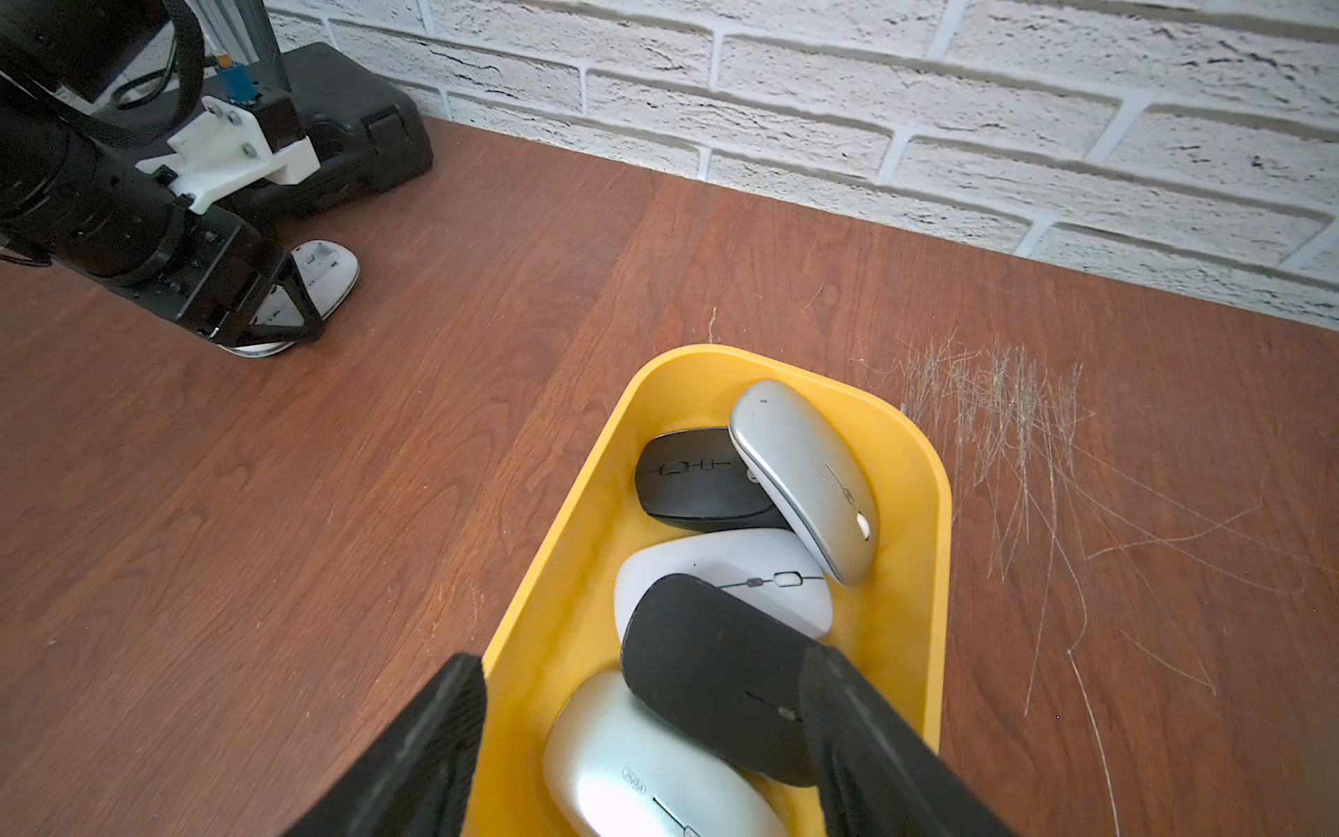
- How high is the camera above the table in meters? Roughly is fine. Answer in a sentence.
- It's 0.27 metres up.
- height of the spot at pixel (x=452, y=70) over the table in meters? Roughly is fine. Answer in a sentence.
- Its height is 0.04 metres.
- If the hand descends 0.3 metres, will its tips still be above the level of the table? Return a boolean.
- False.
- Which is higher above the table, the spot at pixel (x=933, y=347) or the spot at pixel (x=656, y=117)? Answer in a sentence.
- The spot at pixel (x=656, y=117) is higher.
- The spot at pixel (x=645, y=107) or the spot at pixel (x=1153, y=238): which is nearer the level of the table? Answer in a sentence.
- The spot at pixel (x=1153, y=238) is lower.
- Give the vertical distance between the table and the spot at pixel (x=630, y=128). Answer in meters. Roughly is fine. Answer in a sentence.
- Its height is 0.02 metres.
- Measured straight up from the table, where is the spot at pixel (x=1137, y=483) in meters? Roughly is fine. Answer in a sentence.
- Its height is 0.00 metres.
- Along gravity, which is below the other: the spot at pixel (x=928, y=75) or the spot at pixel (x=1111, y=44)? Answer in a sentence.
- It's the spot at pixel (x=928, y=75).
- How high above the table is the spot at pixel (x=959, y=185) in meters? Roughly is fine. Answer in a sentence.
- It's 0.03 metres up.
